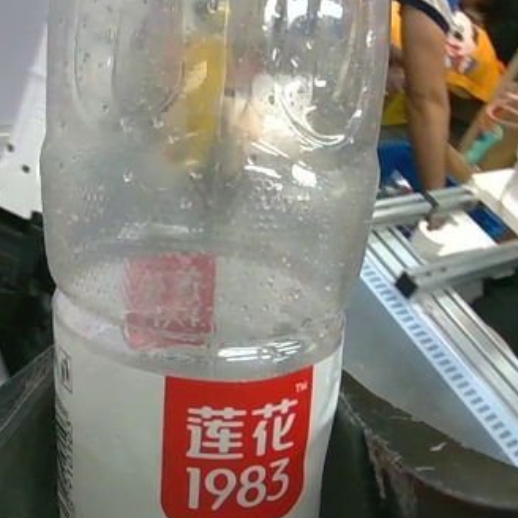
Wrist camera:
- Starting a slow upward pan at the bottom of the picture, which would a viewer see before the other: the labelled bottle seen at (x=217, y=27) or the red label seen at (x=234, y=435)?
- the red label
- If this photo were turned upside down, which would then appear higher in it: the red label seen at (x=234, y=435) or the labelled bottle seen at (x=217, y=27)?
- the red label
